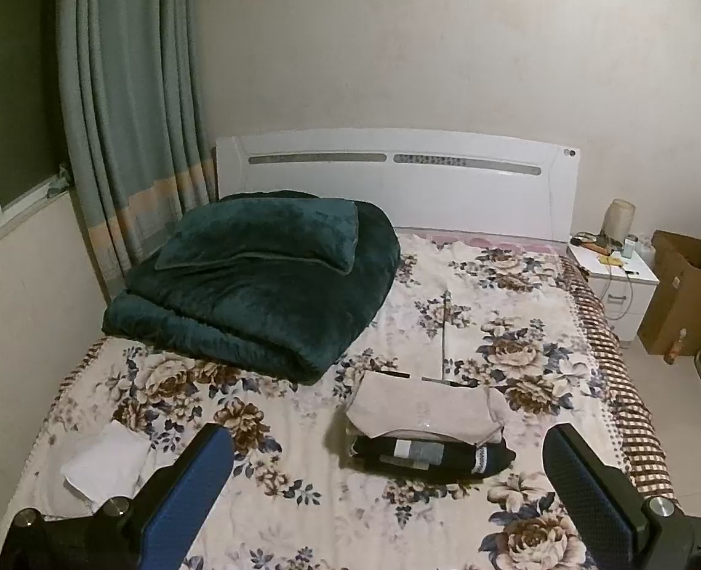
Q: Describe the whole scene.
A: A bedroom is seen from above the foot of a bed covered in a floral sheet, with a folded dark green blanket and pillow, a stack of folded clothes and some white cloth on it. A curtain hangs by a window on the left, and a cluttered white nightstand and a cardboard box stand on the right. Two dark gripper fingers reach in from the bottom corners.
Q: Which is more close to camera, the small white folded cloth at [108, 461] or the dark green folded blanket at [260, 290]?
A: small white folded cloth
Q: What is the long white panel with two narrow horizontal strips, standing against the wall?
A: It is the headboard of the bed.
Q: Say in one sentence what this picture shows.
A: The picture shows a bed with bedding and folded clothes on it, viewed from between a pair of gripper fingers.
